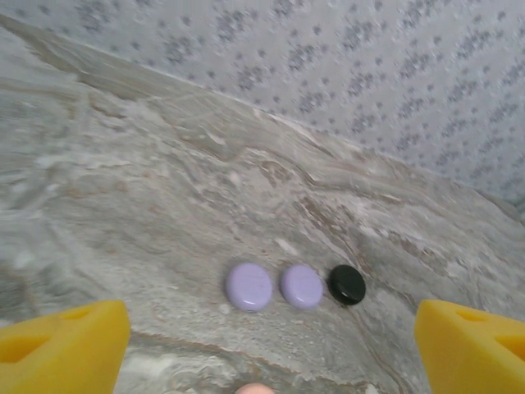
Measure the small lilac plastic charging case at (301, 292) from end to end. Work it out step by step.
Actual size ~ 4.6 cm
Opposite edges: (301, 265), (301, 308)
Apparent size = 308 - 265 = 43 px
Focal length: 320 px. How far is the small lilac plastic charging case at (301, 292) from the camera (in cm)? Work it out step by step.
Distance = focal length * actual size / apparent size = 320 * 4.6 / 43 = 34.2 cm
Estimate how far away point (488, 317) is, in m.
0.076
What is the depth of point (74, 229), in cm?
29.5
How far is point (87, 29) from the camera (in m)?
0.449
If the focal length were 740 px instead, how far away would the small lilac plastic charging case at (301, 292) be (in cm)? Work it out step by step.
Distance = focal length * actual size / apparent size = 740 * 4.6 / 43 = 79.2 cm
